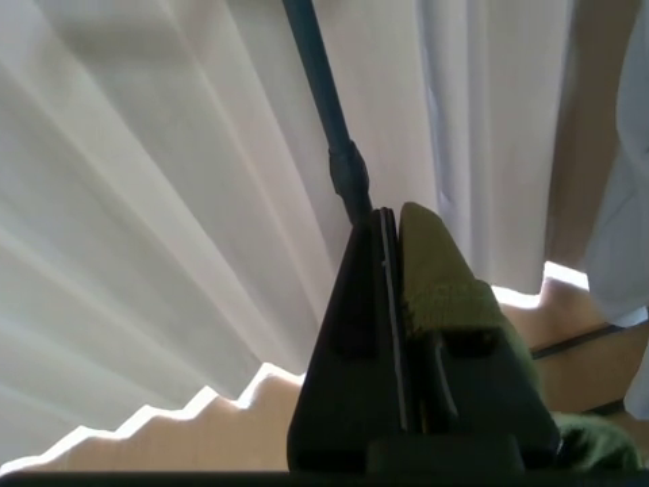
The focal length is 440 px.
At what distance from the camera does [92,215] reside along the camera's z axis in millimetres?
716

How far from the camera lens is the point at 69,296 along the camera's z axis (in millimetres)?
813

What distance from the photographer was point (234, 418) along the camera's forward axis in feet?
3.95

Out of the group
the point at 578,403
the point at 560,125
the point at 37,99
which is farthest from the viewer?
the point at 578,403

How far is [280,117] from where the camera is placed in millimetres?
604

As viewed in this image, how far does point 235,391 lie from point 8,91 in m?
0.89

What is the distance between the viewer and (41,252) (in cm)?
71.4

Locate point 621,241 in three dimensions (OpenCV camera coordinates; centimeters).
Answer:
(47.3, -0.3, 66.5)

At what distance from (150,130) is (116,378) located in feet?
2.30

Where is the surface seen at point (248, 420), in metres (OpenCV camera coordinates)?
(-0.200, 0.468, 1.192)

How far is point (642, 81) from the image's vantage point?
48.7cm

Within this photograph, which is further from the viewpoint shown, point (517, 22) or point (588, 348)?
point (588, 348)

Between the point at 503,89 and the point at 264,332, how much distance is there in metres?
0.71

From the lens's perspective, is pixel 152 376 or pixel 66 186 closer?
pixel 66 186

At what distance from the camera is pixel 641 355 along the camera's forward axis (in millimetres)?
970

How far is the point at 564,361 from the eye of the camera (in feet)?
3.33

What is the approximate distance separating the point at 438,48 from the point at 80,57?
0.42 meters

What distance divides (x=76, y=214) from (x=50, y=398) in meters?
0.59

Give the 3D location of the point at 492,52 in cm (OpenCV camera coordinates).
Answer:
(25.1, -28.6, 63.8)

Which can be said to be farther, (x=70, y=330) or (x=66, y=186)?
(x=70, y=330)

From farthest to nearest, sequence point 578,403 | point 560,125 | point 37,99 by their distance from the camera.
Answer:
point 578,403, point 560,125, point 37,99

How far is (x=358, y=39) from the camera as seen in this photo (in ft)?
1.86

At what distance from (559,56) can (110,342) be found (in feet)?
3.20
